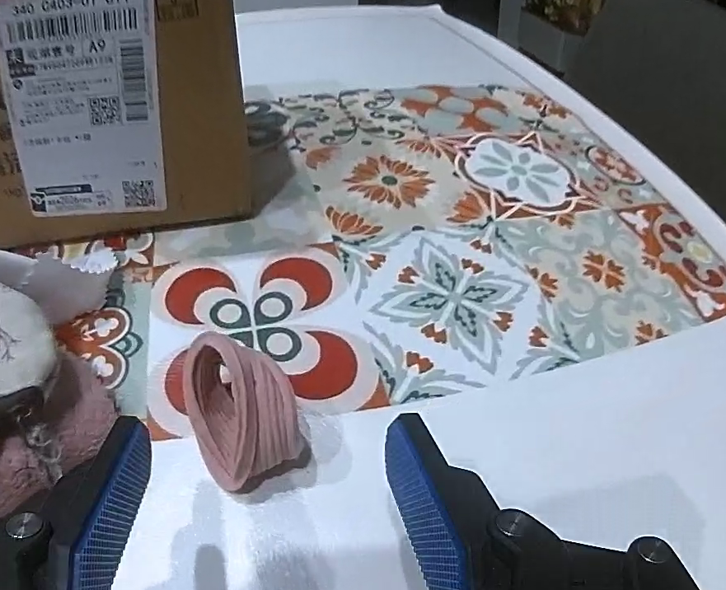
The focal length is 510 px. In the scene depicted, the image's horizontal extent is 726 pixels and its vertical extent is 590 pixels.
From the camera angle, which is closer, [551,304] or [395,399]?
[395,399]

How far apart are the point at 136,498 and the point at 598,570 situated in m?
0.097

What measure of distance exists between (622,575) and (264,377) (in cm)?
11.4

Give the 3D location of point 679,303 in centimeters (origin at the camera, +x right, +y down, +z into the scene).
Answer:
(17.7, 0.5, 24.2)

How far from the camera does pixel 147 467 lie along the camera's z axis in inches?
4.36

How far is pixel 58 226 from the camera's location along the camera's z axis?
233mm

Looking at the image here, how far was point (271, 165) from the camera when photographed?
1.010ft

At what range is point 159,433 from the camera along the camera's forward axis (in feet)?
0.568

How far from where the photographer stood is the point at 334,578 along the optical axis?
143mm

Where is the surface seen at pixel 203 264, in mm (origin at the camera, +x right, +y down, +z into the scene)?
(-78, -15, 240)

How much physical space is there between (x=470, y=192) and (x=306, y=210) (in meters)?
0.100

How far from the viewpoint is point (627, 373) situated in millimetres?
208

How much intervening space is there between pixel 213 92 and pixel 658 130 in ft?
1.314

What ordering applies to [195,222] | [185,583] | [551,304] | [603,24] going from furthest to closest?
[603,24] → [195,222] → [551,304] → [185,583]

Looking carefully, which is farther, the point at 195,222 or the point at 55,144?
the point at 195,222

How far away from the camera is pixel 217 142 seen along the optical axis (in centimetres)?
22.6

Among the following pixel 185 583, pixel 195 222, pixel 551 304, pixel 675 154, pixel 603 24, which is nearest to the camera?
pixel 185 583

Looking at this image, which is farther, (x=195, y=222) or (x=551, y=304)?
(x=195, y=222)

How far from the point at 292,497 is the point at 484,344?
0.104 meters

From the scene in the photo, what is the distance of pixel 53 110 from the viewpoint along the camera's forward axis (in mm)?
189

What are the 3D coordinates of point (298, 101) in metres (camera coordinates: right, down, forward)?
(-0.047, -0.152, 0.379)

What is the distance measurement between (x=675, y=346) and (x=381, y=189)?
18.6 cm

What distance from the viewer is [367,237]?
0.261m
